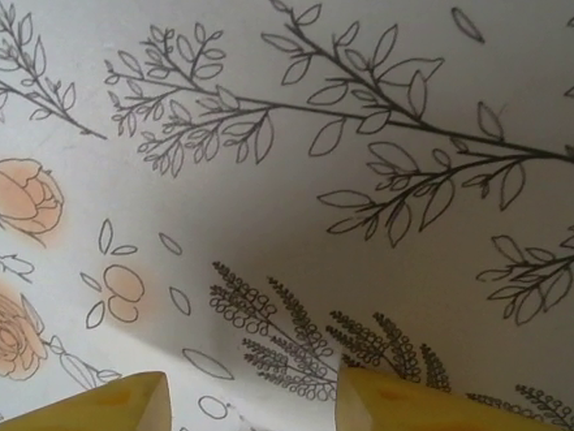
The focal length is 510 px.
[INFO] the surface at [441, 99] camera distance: 2.8in
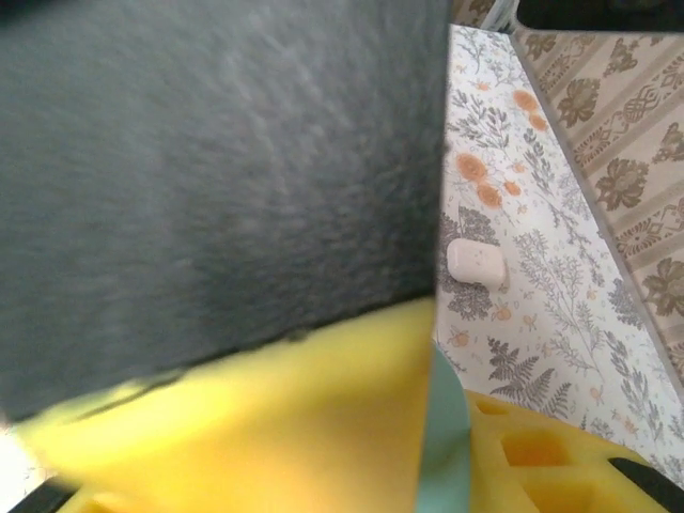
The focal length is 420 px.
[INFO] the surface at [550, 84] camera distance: 24.8in
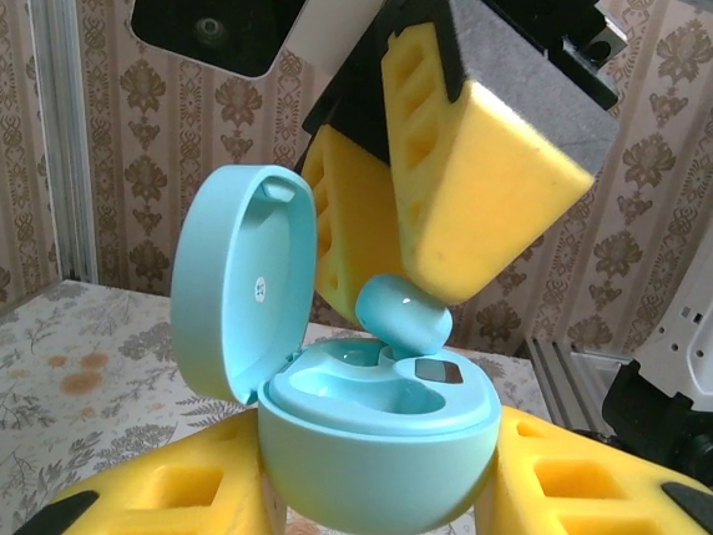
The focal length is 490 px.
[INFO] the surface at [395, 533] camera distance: 2.6in
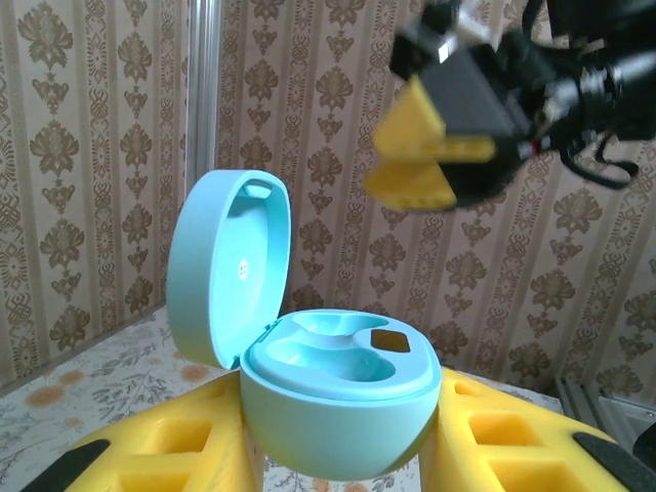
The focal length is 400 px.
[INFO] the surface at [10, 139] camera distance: 18.7in
